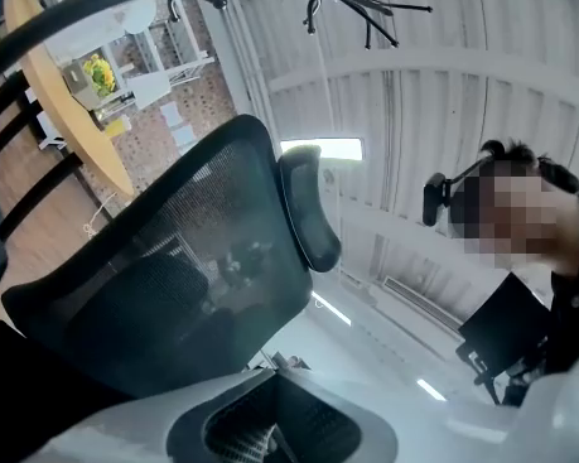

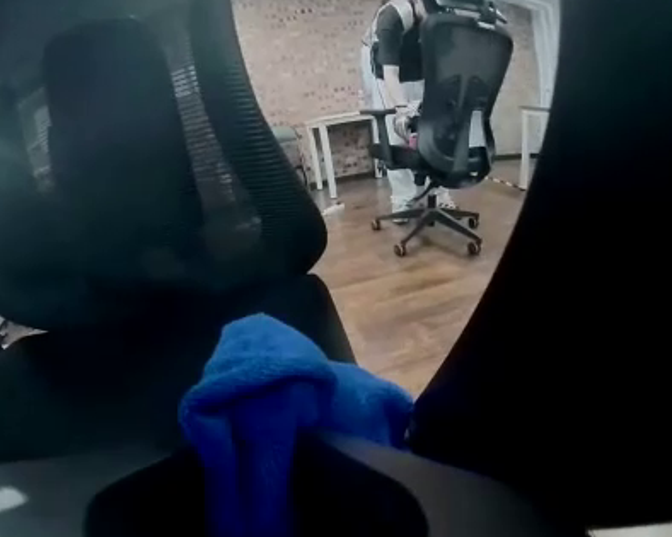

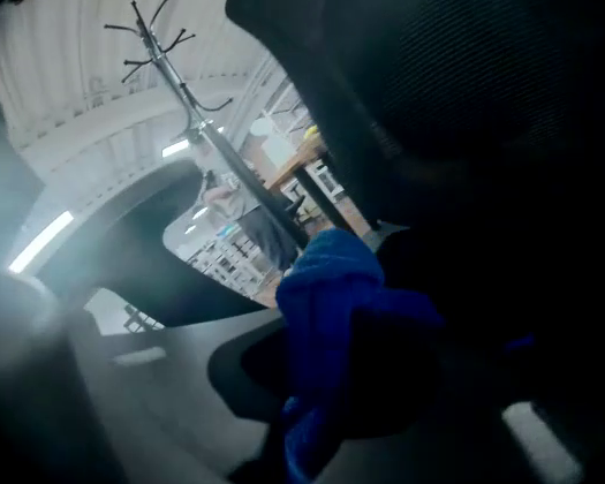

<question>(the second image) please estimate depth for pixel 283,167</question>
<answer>About 0.21 m.</answer>
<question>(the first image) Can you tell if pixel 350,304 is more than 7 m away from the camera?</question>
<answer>No.</answer>
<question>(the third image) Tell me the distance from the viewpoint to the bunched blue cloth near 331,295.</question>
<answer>About 0.08 m.</answer>
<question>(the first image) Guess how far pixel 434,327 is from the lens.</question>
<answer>About 1.69 m.</answer>
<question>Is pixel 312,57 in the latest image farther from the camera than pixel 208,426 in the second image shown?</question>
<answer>Yes.</answer>
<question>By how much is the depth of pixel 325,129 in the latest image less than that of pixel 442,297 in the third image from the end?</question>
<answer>1.59 m.</answer>
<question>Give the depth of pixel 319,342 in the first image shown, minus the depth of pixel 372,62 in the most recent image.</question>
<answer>3.20 m.</answer>
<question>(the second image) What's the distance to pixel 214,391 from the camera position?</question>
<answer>About 0.07 m.</answer>
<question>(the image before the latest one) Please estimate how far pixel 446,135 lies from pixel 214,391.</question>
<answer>About 1.27 m.</answer>
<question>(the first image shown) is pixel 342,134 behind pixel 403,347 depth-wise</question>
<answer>No.</answer>
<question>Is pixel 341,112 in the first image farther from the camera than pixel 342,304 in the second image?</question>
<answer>Yes.</answer>
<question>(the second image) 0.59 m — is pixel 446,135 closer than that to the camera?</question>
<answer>No.</answer>
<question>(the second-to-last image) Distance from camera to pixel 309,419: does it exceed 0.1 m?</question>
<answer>No.</answer>
